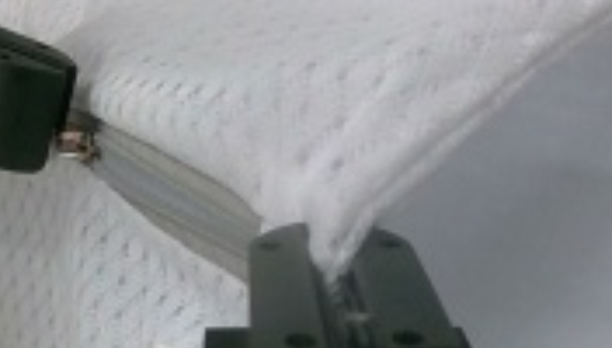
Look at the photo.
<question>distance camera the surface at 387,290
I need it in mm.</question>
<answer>89 mm or so.</answer>
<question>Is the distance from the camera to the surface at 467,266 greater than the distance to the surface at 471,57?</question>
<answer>yes</answer>
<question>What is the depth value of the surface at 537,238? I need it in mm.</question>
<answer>About 161 mm from the camera.</answer>
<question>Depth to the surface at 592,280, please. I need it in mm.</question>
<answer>Around 151 mm.</answer>
